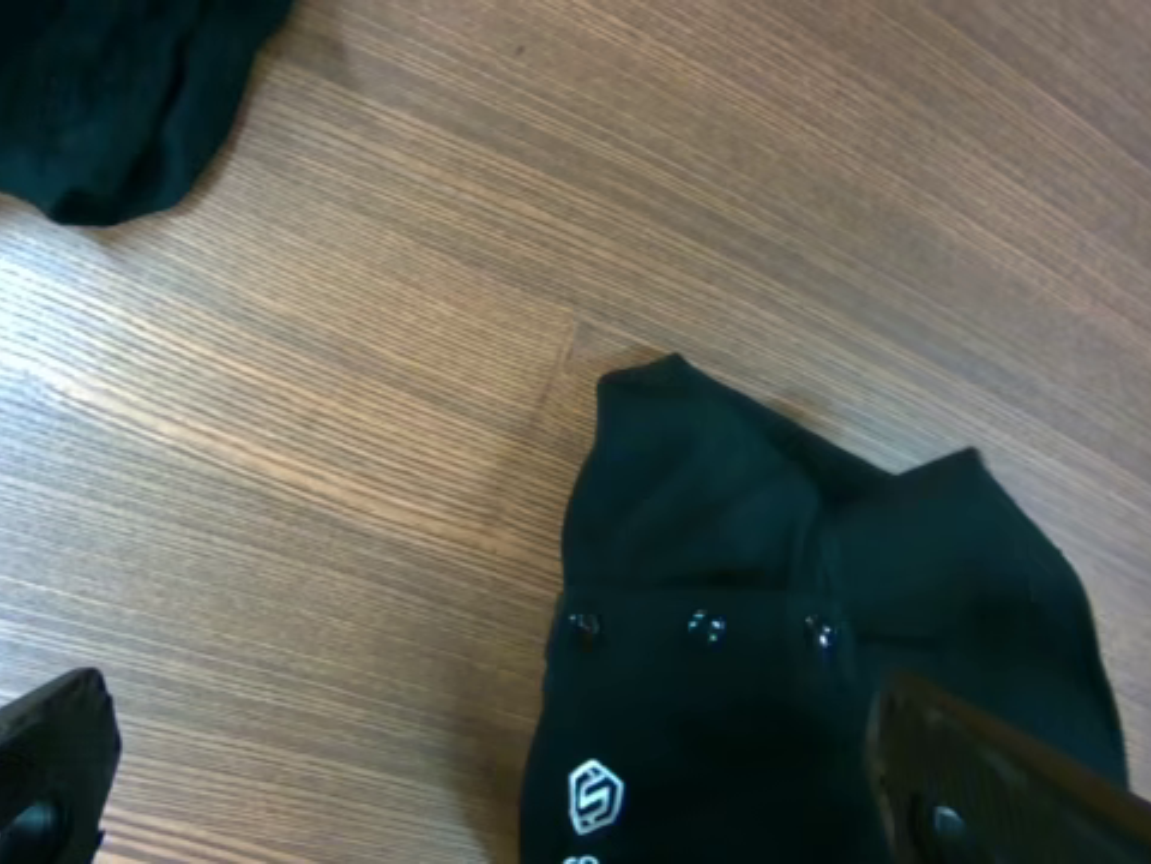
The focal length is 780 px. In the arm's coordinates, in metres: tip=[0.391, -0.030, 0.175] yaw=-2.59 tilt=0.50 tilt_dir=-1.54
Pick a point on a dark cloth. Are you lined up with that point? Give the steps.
Dark cloth: at (866, 572)
Where the gripper would land: (357, 511)
Gap right in the image ≈ 0.176 m
Gap up in the image ≈ -0.020 m
Image right, in the arm's axes = (cos(yaw), sin(yaw)) = (cos(-2.59), sin(-2.59)) = (-0.852, -0.524)
Image up, in the arm's axes = (-sin(yaw), cos(yaw)) = (0.524, -0.852)
Move = gap right × image right + gap up × image up = 0.176 × (-0.852, -0.524) + (-0.020) × (0.524, -0.852) = (-0.160, -0.075) m
Target = tip + move = (0.391, -0.030) + (-0.160, -0.075) = (0.231, -0.105) m
Length of the move = √((-0.160)² + (-0.075)²) = 0.177 m
Lined up (within 0.02 m)? 0.177 ≥ 0.02, so no
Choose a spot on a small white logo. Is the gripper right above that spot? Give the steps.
Small white logo: at (595, 783)
Where the gripper would land: (357, 511)
Gap right in the image ≈ 0.072 m
Gap up in the image ≈ -0.083 m
Image right, in the arm's axes = (cos(yaw), sin(yaw)) = (cos(-2.59), sin(-2.59)) = (-0.852, -0.524)
Image up, in the arm's axes = (-sin(yaw), cos(yaw)) = (0.524, -0.852)
Move = gap right × image right + gap up × image up = 0.072 × (-0.852, -0.524) + (-0.083) × (0.524, -0.852) = (-0.105, 0.033) m
Target = tip + move = (0.391, -0.030) + (-0.105, 0.033) = (0.286, 0.003) m
Length of the move = √((-0.105)² + 0.033²) = 0.110 m
Lined up (within 0.02 m)? 0.110 ≥ 0.02, so no
